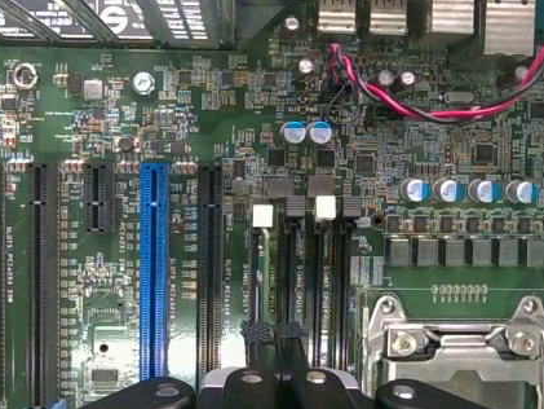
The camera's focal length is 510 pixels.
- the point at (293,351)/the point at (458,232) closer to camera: the point at (293,351)
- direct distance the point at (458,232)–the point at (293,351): 10 cm
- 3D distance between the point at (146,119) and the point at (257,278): 7 cm
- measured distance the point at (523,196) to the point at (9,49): 20 cm
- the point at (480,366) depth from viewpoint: 20 cm
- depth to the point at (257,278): 19 cm
